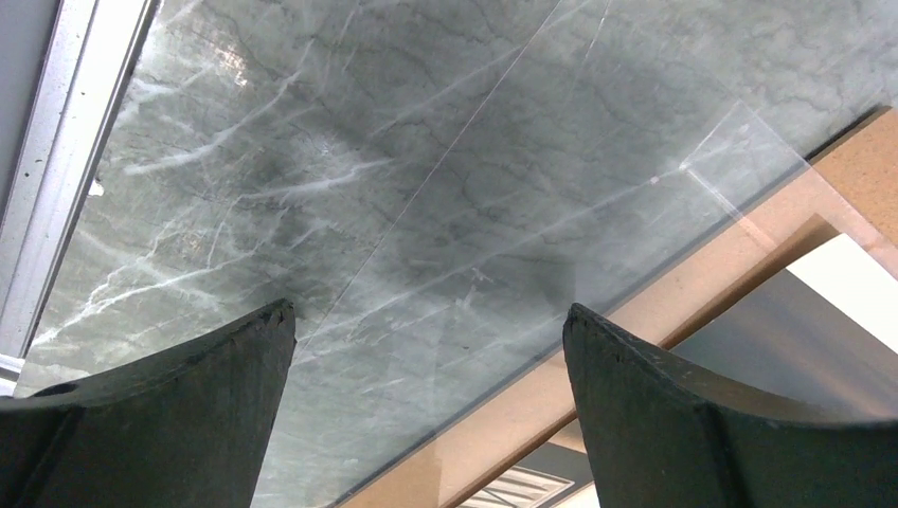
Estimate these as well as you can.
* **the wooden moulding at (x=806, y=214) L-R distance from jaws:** Right: 11.6 cm.
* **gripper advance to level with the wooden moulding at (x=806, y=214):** 1.8 cm.
